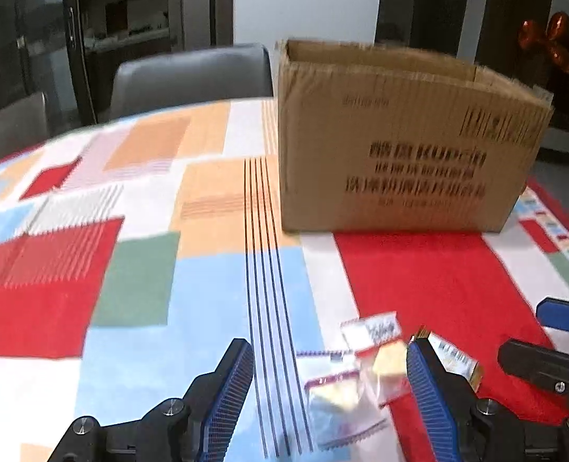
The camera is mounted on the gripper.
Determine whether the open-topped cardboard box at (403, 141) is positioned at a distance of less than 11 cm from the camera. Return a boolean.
False
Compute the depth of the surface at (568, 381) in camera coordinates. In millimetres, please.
81 mm from the camera.
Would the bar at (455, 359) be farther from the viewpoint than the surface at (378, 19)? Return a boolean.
False
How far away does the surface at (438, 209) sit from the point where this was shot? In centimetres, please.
About 27.1 cm.
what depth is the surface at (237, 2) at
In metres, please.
The camera is 1.059 m from the surface at (237, 2).
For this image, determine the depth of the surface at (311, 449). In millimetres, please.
I'd estimate 154 mm.
